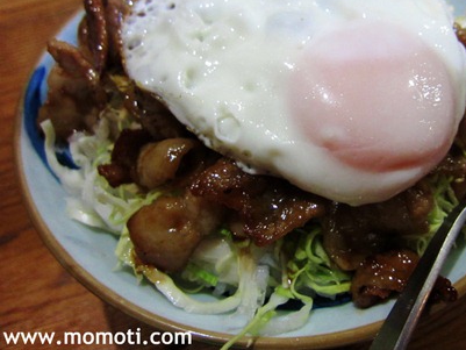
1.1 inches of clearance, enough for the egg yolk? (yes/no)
no

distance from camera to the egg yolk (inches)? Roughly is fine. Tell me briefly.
The camera is separated from the egg yolk by 8 inches.

